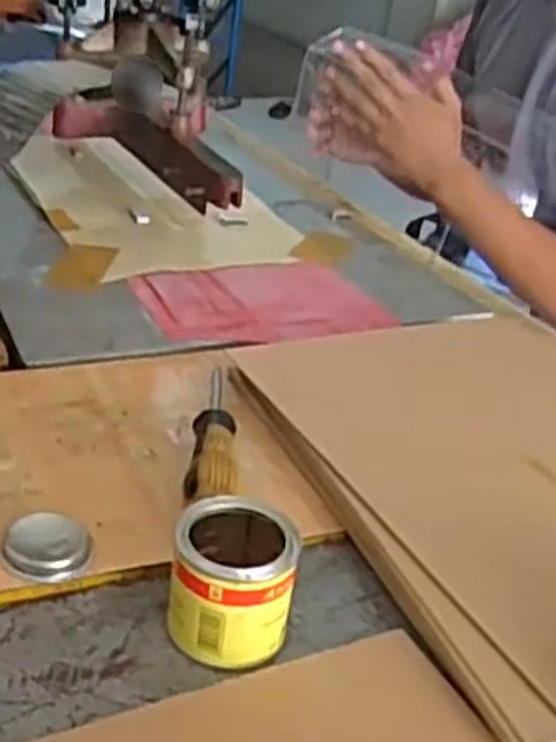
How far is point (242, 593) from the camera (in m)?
0.413
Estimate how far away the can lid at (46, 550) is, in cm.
48.4
